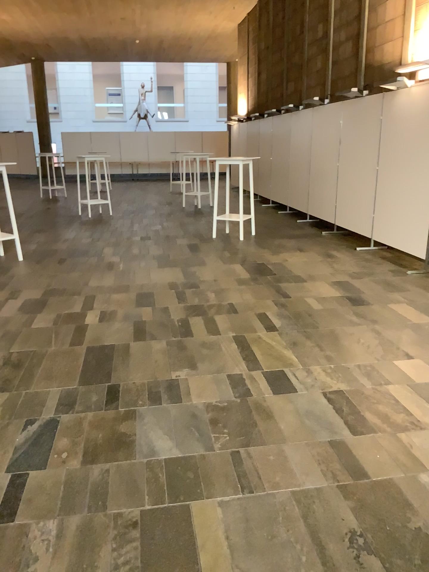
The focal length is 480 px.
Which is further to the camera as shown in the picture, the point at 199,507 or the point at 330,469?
the point at 330,469

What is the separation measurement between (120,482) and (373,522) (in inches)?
40.2

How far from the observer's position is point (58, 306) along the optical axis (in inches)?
167

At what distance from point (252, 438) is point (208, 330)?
4.56ft

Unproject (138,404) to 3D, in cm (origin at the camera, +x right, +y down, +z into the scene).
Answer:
(-42, 69, 263)

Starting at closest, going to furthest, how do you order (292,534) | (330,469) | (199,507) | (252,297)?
(292,534) < (199,507) < (330,469) < (252,297)

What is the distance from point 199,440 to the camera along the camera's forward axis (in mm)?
2316

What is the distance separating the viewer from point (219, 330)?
11.9 feet

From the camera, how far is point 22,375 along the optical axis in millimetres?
2986

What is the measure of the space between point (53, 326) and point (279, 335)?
1774 mm

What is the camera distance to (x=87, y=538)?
1730 mm

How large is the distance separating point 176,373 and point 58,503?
1193mm

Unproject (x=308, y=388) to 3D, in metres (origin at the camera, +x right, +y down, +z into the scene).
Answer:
(0.55, 0.64, 2.77)

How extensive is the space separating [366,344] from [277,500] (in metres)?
1.75

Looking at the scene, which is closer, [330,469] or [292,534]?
[292,534]

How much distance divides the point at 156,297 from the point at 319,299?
58.9 inches

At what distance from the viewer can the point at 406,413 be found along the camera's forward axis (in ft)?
8.15

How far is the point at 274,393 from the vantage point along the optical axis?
2.72 metres

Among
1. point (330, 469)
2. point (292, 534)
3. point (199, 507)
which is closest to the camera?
point (292, 534)

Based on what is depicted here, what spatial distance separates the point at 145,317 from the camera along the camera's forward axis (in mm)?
3918

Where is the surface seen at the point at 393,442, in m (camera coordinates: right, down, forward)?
(0.85, 0.77, 2.25)

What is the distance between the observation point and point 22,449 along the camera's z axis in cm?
225

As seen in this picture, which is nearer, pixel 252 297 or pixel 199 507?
pixel 199 507
